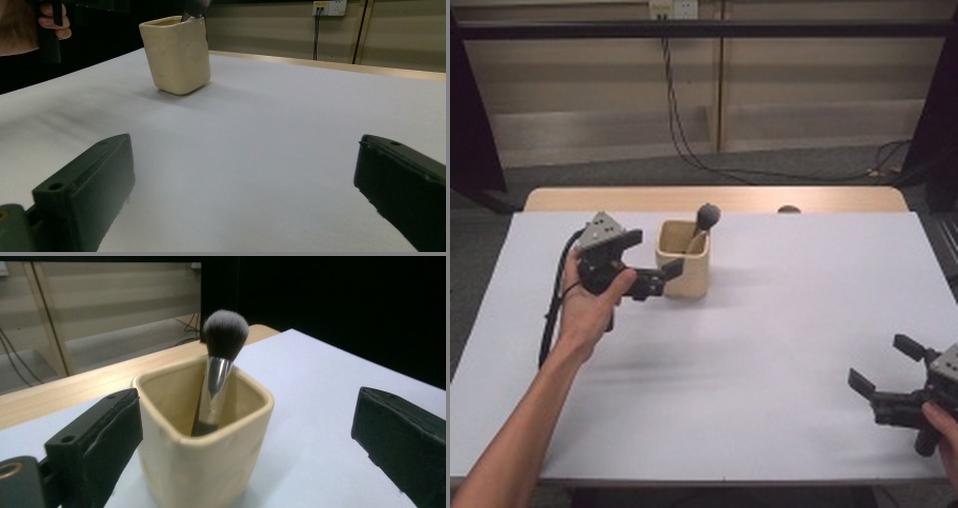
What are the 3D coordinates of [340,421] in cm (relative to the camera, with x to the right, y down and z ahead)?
(16.3, 5.5, 31.6)

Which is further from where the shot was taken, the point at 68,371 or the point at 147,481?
the point at 68,371

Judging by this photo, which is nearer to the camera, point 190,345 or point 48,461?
point 48,461

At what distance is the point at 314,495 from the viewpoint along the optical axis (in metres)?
0.221

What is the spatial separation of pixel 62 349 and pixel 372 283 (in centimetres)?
147.5

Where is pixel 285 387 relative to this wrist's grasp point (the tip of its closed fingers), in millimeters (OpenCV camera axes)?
(90, 2, 253)

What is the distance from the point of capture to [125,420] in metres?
0.080

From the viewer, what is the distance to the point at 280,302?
1.161 m

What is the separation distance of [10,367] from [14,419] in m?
1.251

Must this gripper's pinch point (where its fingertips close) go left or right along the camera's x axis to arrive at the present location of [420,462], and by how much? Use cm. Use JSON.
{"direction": "right", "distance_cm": 4.6}

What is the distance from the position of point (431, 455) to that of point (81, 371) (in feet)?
5.420

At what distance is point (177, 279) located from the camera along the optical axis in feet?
5.142

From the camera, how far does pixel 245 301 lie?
137.4 centimetres

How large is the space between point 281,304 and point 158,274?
81.3cm

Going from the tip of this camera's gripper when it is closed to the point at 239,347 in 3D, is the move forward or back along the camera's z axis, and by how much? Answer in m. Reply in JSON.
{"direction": "forward", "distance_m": 0.061}

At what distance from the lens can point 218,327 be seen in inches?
6.64

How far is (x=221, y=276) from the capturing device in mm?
1287

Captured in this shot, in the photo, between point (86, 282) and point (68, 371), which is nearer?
point (86, 282)

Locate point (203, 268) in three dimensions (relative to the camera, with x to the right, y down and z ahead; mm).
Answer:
(-107, -610, 1224)

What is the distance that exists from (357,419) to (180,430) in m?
0.161

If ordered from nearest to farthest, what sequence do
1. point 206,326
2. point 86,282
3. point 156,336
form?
point 206,326
point 86,282
point 156,336

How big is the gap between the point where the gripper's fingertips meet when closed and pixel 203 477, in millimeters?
59

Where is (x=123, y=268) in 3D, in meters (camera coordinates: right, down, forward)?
(-0.558, -0.633, 1.267)

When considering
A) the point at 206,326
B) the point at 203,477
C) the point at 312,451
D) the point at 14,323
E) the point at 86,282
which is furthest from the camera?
the point at 86,282

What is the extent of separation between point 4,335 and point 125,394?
1332mm

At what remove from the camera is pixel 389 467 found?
0.246 ft

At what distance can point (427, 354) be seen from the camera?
745 millimetres
